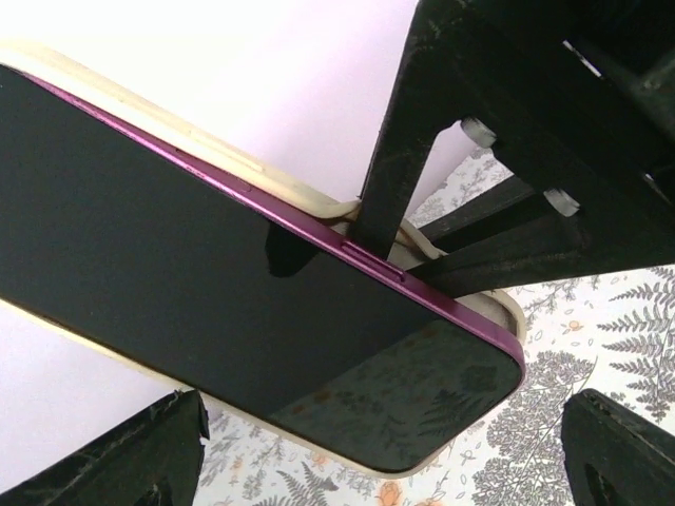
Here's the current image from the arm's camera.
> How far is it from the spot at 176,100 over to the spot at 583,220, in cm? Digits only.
38.2
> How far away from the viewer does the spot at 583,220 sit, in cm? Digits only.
8.0
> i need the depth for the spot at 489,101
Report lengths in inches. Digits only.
2.7
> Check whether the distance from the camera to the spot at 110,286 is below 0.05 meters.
Nope
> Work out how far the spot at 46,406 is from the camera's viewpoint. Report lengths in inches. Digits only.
16.9
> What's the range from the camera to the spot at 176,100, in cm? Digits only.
39.5
